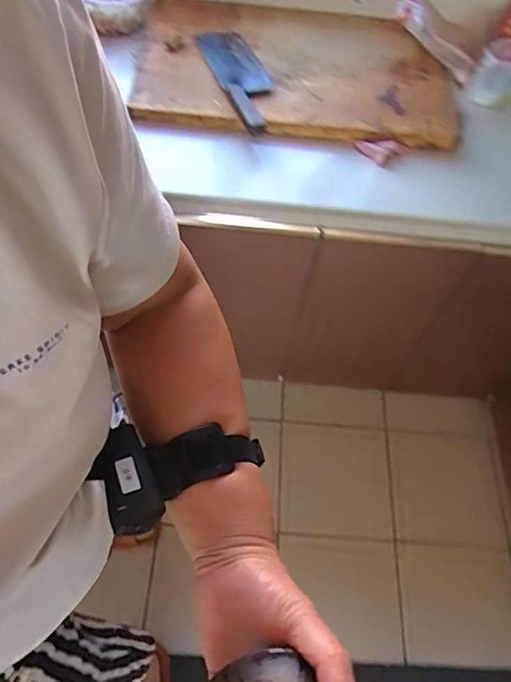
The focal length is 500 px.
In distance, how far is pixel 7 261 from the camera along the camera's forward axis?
0.647 ft

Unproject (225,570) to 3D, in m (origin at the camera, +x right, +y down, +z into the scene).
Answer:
(-0.019, 0.147, 0.321)

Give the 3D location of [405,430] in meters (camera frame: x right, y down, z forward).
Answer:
(0.424, 0.254, 1.414)

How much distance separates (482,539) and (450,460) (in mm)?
209

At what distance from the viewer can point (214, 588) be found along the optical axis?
323 millimetres

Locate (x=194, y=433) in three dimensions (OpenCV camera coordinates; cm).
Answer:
(-4.2, 6.4, 34.6)

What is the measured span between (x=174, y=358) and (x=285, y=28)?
3.092 ft

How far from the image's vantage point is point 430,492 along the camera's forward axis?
1.341 m

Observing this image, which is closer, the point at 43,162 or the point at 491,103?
the point at 43,162

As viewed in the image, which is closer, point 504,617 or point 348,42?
point 348,42

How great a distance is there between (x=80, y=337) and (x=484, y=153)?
0.952 metres

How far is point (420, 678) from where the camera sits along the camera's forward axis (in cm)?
122.5

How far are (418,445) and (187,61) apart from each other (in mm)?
1103

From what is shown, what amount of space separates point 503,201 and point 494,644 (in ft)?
3.282

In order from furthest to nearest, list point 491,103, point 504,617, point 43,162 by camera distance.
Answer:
point 504,617
point 491,103
point 43,162

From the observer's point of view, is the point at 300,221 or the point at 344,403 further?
the point at 344,403

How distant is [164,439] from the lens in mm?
350

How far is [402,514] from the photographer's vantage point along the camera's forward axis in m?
1.312

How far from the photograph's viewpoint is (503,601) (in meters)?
1.205

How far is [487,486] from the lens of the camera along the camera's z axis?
136.9cm

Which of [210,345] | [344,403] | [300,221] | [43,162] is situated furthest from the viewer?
[344,403]

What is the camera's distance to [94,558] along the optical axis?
424 millimetres

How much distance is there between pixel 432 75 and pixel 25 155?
0.961 meters
